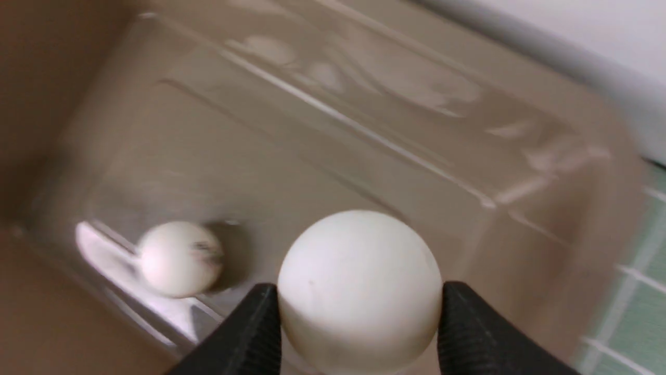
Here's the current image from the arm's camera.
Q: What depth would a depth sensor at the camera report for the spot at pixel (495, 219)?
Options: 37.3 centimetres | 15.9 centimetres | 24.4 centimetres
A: 24.4 centimetres
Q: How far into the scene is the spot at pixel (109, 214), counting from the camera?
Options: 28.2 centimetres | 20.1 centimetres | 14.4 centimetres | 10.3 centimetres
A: 28.2 centimetres
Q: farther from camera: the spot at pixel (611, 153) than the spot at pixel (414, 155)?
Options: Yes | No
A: No
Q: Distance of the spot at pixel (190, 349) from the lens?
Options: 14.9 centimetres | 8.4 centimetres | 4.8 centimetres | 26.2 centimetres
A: 26.2 centimetres
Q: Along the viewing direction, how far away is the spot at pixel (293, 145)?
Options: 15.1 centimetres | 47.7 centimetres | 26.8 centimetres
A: 26.8 centimetres
